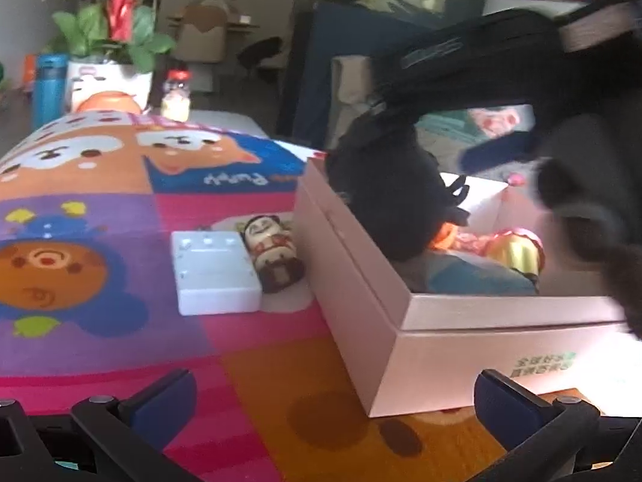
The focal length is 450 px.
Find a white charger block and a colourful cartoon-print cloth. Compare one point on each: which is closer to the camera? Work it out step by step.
White charger block: at (216, 277), depth ~ 25.0 cm
Colourful cartoon-print cloth: at (36, 291), depth ~ 21.9 cm
Comparison: 21.9 < 25.0
Answer: colourful cartoon-print cloth
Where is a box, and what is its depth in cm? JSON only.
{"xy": [413, 351], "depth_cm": 18.5}
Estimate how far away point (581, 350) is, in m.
0.224
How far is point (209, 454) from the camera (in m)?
0.165
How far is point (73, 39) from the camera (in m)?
0.929
